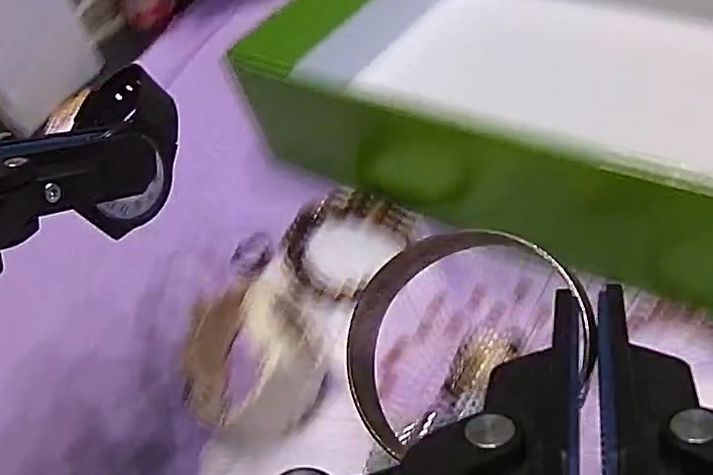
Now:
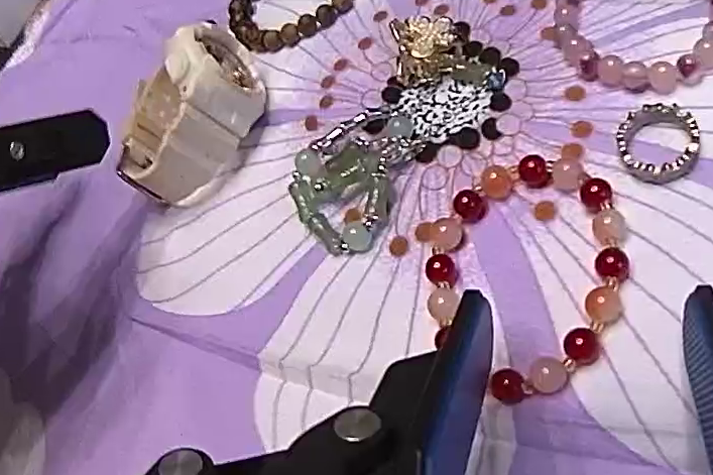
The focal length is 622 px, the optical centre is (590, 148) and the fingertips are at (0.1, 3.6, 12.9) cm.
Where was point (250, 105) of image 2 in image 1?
[315, 375]
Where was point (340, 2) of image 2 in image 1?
[397, 270]
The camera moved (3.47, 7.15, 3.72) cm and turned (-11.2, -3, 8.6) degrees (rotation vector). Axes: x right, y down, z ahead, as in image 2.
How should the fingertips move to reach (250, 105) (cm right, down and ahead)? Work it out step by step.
Same point in image 1: (315, 375)
Lens distortion: too large to triangulate
Depth by eye ≈ 18.7 cm
Right of the camera ≈ -11.5 cm
Down from the camera ≈ -1.4 cm
From the fingertips = (right, down, depth) - fingertips = (-11.5, -1.4, 18.7) - (0.1, 3.6, 12.9) = (-11.6, -5.0, 5.8) cm
If I closed now, would that point be between the fingertips? no
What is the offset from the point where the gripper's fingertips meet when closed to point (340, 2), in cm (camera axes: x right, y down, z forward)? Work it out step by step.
Same point in image 1: (397, 270)
Lens distortion: too large to triangulate
Depth by eye ≈ 22.2 cm
Right of the camera ≈ -9.7 cm
Down from the camera ≈ -5.6 cm
From the fingertips = (right, down, depth) - fingertips = (-9.7, -5.6, 22.2) - (0.1, 3.6, 12.9) = (-9.8, -9.2, 9.3) cm
If I closed now, would that point be between the fingertips? no
